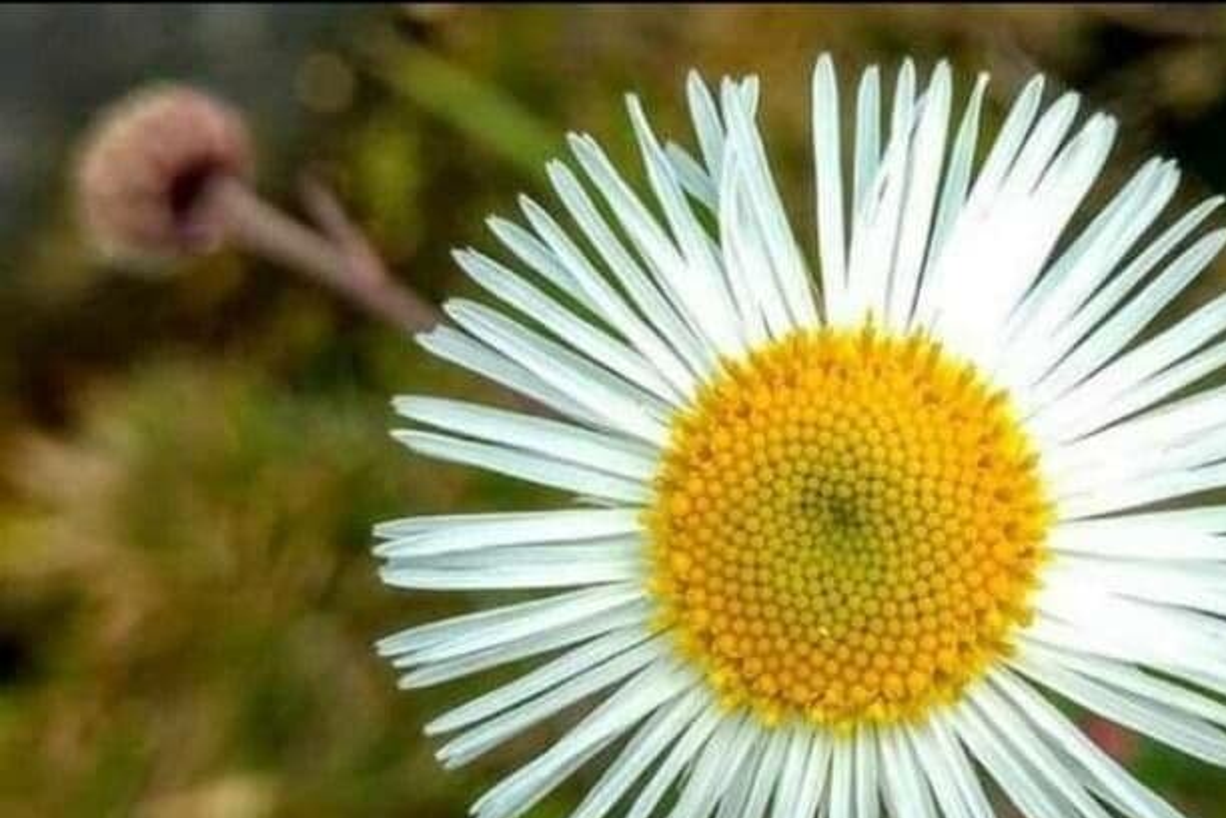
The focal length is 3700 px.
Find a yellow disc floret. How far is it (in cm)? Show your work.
Pixel: (846, 526)
Edge pixels: (706, 674), (986, 381)
Size in pixels = √((986 - 706)² + (674 - 381)²) = 405 px
Real size ≈ 1.3 cm
Depth = focal length × real size / size in pixels = 3700 × 1.3 / 405 = 11.9 cm
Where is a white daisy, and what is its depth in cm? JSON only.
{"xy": [866, 518], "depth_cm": 11.8}
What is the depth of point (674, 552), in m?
0.120
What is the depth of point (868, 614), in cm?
11.9
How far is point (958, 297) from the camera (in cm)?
11.9
